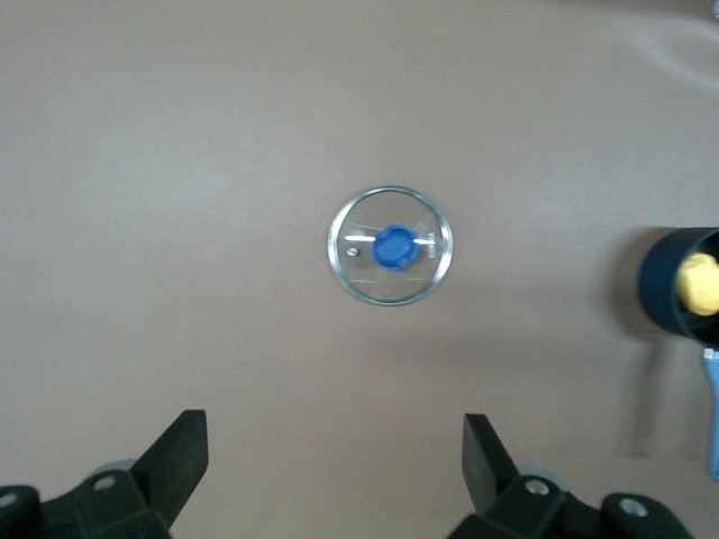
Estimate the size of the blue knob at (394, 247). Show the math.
Actual size ≈ 6.2 cm
Opposite edges: (375, 261), (414, 235)
Size in the image = √((414 - 375)² + (261 - 235)²) = 47 px
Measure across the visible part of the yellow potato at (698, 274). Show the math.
Actual size ≈ 8.8 cm
Opposite edges: (698, 253), (698, 314)
Size in the image = 314 - 253 = 61 px
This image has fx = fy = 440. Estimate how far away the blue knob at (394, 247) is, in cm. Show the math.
Distance from the camera = focal length · actual size / size in the image = 440 · 6.2 / 47 = 58.0 cm
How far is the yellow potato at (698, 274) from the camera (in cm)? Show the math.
Distance from the camera = focal length · actual size / size in the image = 440 · 8.8 / 61 = 63.5 cm
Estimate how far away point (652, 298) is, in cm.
61.1
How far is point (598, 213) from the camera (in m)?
0.63
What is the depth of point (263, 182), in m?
0.61
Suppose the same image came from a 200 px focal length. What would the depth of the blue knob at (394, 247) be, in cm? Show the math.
Distance from the camera = focal length · actual size / size in the image = 200 · 6.2 / 47 = 26.4 cm
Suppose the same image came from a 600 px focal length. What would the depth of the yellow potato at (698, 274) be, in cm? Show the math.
Distance from the camera = focal length · actual size / size in the image = 600 · 8.8 / 61 = 86.6 cm
